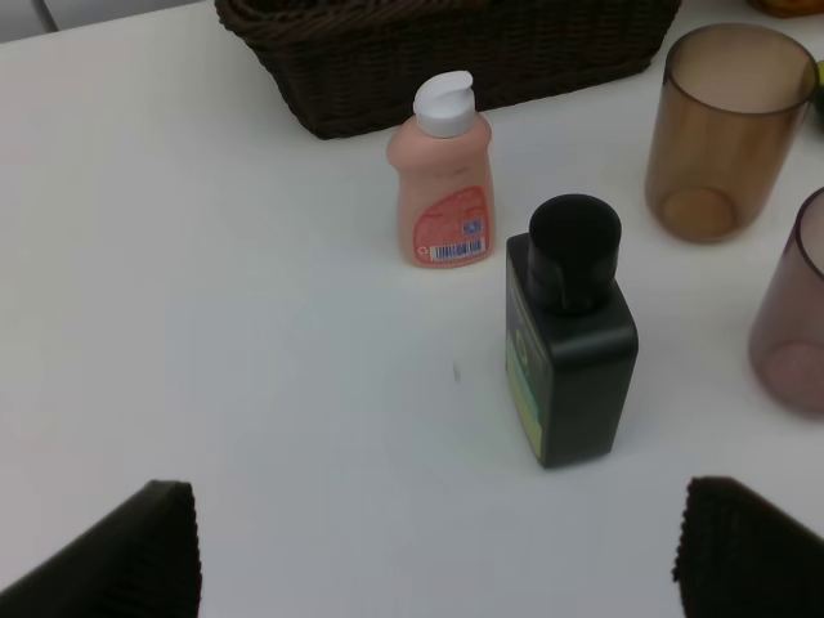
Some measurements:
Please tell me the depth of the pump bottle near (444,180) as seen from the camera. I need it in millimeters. 398
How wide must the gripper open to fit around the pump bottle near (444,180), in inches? 1.9
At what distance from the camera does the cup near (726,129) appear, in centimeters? 36.5
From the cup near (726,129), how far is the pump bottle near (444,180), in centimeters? 13.4
